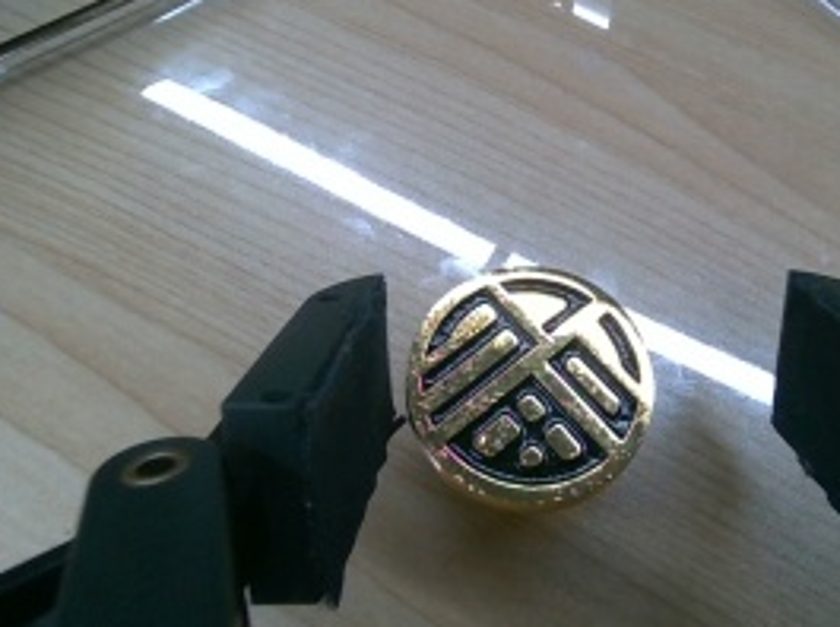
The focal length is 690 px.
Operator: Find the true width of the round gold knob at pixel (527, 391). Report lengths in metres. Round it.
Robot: Approximately 0.03m.
